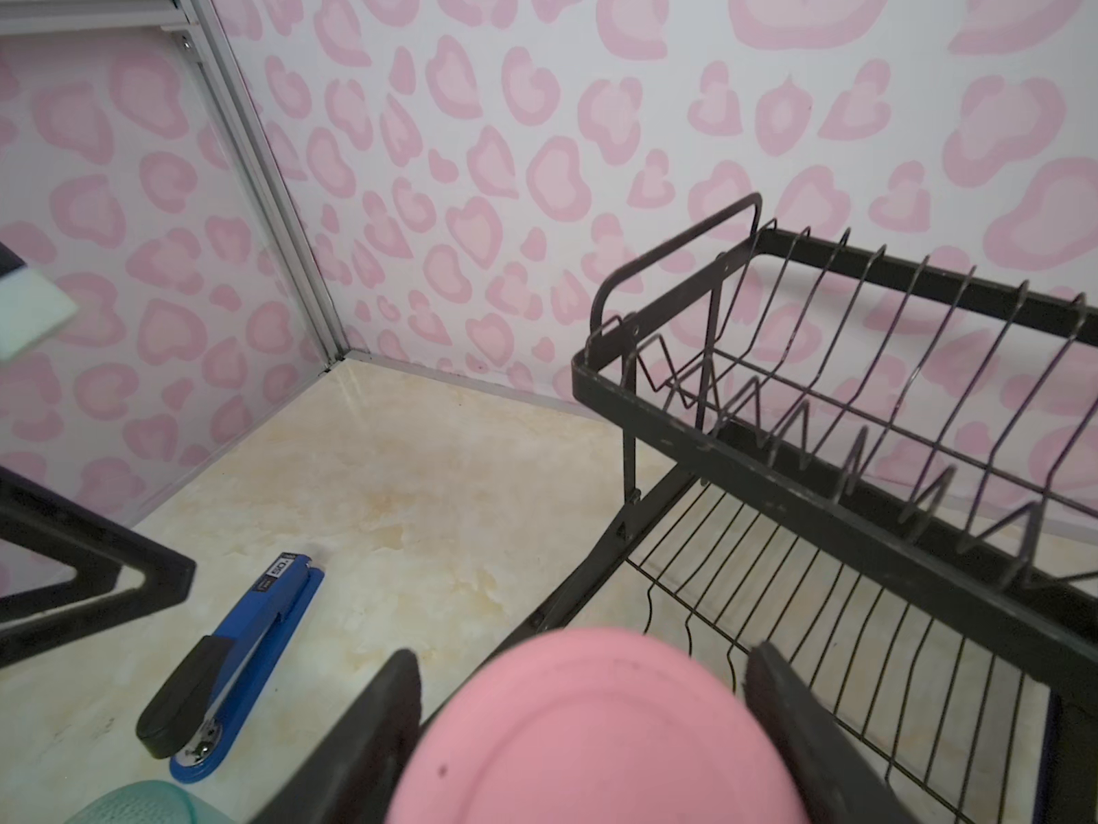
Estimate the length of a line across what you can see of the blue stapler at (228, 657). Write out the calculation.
Actual span ~ 5.7 cm
Opposite edges: (202, 638), (263, 684)
Apparent span = sqrt((263 - 202)**2 + (684 - 638)**2) = 76 px
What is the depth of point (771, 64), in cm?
34.4
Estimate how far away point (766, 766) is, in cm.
6.4
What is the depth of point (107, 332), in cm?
49.2
